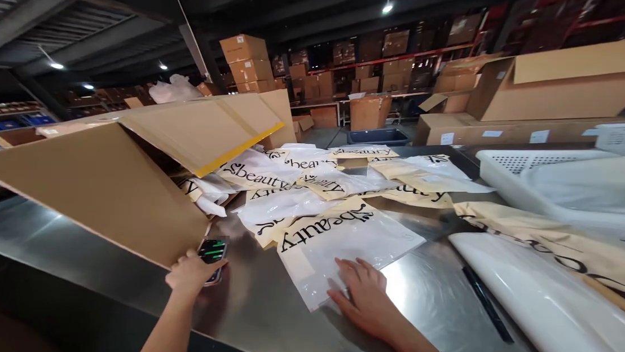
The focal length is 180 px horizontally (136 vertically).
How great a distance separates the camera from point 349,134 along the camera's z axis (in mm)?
1730

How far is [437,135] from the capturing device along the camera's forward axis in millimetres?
1687

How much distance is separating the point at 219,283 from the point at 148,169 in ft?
1.410

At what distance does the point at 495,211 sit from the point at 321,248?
1.283 ft

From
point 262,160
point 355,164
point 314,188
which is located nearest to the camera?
point 314,188

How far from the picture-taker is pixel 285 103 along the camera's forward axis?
3.335 ft

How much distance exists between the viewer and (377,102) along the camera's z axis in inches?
126.77

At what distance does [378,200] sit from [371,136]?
1.237m

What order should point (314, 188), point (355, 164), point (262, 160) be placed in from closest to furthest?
point (314, 188) < point (262, 160) < point (355, 164)

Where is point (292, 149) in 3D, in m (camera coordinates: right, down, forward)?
(-0.120, -0.204, 1.026)

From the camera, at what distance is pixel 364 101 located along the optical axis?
319.9 cm

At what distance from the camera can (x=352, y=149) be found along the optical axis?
1.044 meters

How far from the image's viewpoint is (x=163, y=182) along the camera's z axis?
44.4cm

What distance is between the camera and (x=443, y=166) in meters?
0.787

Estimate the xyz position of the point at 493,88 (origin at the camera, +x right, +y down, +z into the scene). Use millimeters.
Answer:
(1405, -903, 1565)

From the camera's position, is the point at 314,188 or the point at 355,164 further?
the point at 355,164

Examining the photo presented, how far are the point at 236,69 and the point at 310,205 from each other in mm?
3611

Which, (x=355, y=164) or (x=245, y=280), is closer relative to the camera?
(x=245, y=280)

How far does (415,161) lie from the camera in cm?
82.9

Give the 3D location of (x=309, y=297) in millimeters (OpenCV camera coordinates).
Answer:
(-8, 341, 366)

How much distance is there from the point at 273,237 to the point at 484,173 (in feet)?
2.637

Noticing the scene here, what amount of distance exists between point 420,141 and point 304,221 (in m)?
1.813
